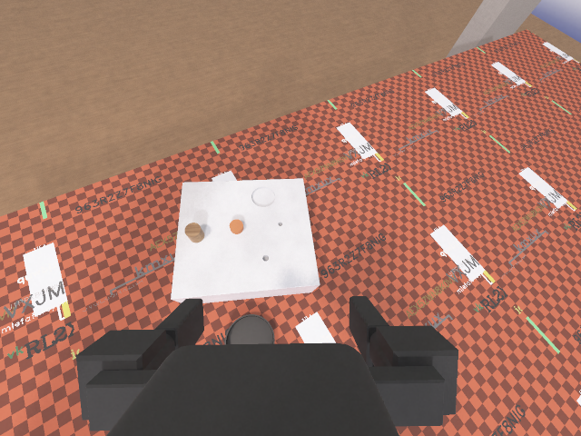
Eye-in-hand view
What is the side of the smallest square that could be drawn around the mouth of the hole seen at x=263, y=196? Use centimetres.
3.0 centimetres.
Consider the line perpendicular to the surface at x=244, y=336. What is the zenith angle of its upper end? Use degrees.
0°.
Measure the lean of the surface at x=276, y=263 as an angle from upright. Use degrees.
90°.
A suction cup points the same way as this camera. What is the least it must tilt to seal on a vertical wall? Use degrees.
64°.
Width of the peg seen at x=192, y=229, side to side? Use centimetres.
1.7 centimetres.
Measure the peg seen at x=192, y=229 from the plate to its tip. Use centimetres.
1.9 centimetres.
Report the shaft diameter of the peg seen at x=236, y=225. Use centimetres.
1.6 centimetres.
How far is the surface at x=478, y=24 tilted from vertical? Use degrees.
0°.
